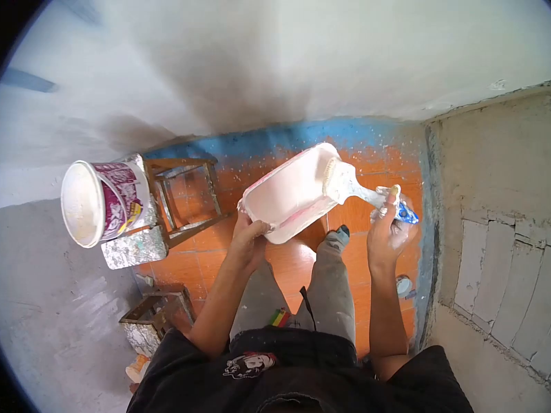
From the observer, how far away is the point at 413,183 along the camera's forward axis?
3.761ft

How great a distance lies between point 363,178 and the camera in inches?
45.85

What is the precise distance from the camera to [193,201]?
4.011 ft

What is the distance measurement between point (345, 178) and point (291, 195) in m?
0.128

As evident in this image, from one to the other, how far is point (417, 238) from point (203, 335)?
1.385 m

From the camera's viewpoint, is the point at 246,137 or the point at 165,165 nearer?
the point at 165,165

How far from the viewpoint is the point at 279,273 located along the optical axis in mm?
1292

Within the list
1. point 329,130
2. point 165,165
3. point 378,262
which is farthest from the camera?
point 329,130

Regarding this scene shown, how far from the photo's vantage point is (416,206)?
3.844ft

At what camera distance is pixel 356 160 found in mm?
1155

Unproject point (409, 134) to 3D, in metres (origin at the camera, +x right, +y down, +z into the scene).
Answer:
(0.846, -0.477, 1.109)

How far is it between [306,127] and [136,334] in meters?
1.568

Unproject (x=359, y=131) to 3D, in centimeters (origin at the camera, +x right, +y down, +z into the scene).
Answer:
(48.7, -45.2, 113.0)

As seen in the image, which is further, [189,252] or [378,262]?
[189,252]

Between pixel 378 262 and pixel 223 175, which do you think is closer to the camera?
pixel 378 262

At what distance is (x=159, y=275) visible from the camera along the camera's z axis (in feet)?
4.249

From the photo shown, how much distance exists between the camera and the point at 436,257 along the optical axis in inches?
45.99

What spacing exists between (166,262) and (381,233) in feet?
4.558

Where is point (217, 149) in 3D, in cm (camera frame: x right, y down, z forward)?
(-34.5, -33.5, 118.4)

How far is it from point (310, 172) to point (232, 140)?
89.6 cm

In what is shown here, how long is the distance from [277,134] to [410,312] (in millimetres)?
1639

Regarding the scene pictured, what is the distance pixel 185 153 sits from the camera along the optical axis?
1242 mm

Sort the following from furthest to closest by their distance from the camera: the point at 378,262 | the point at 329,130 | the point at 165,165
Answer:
the point at 329,130
the point at 165,165
the point at 378,262
